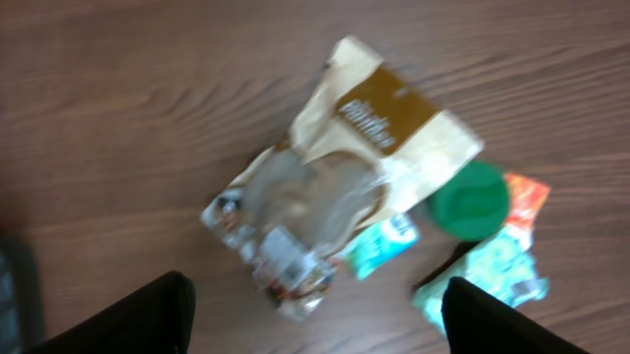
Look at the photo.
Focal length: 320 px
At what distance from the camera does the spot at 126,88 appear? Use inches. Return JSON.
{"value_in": 12.6}
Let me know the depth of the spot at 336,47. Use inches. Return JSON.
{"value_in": 12.9}
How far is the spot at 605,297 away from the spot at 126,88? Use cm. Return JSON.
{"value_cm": 56.2}
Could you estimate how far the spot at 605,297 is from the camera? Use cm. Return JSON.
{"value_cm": 35.4}
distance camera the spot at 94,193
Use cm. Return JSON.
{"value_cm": 32.3}
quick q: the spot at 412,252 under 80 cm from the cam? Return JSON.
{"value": true}
